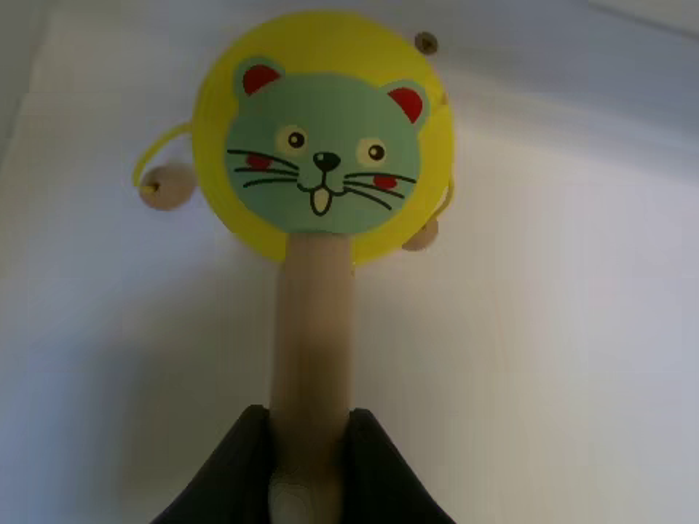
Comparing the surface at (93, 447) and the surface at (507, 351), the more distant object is the surface at (507, 351).
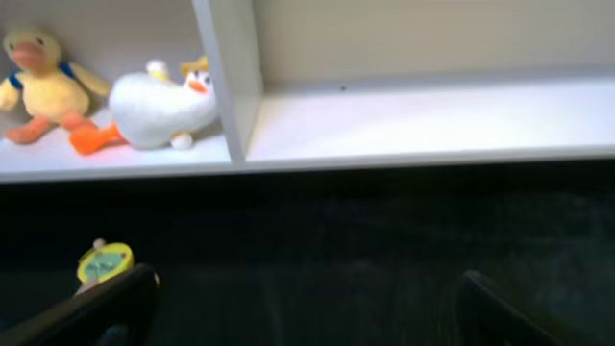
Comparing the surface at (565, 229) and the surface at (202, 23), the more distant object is the surface at (565, 229).
